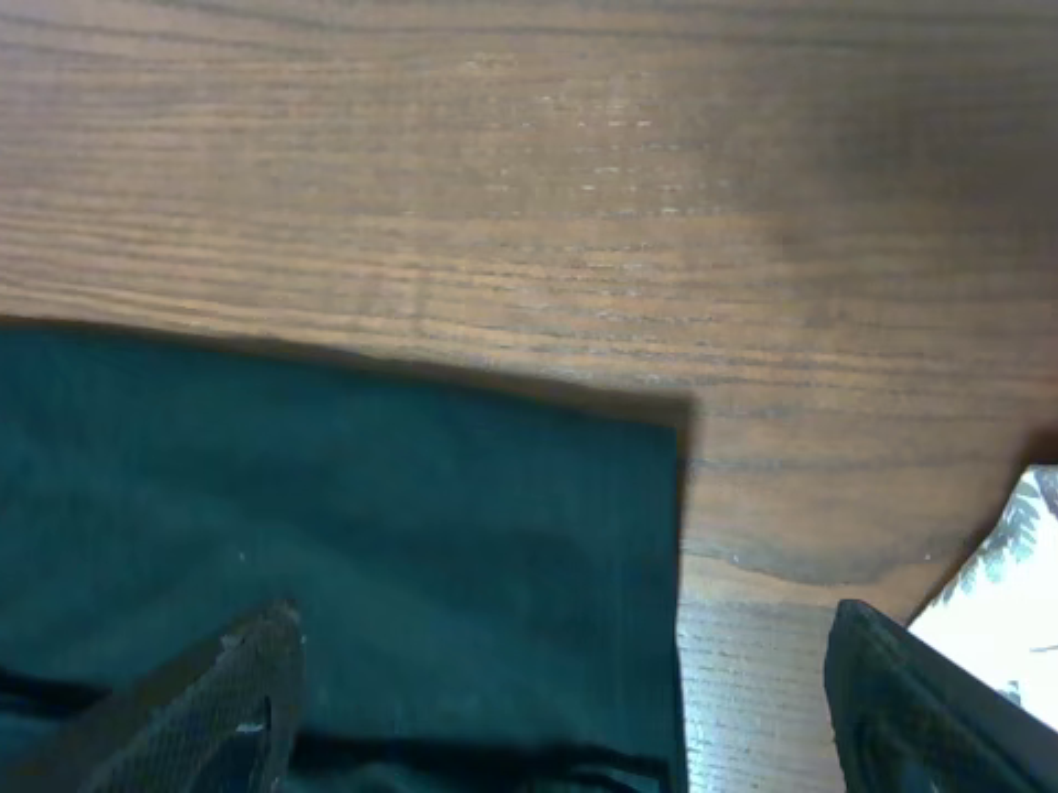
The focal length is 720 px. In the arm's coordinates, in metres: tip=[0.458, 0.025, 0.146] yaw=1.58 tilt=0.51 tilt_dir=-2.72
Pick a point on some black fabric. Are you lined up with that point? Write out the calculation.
Black fabric: pixel (133, 485)
Going straight down, the gripper lands at: (664, 511)
Offset right in the image ≈ -0.220 m
Offset up in the image ≈ 0.002 m
Image right, in the arm's axes = (cos(yaw), sin(yaw)) = (cos(1.58), sin(1.58)) = (-0.009, 1.000)
Image up, in the arm's axes = (-sin(yaw), cos(yaw)) = (-1.000, -0.009)
Move = offset right × image right + offset up × image up = -0.220 × (-0.009, 1.000) + 0.002 × (-1.000, -0.009) = (0.000, -0.220) m
Target = tip + move = (0.458, 0.025) + (0.000, -0.220) = (0.458, -0.195) m
Length of the move = √(0.000² + (-0.220)²) = 0.220 m
Lined up (within 0.02 m)? 0.220 ≥ 0.02, so no
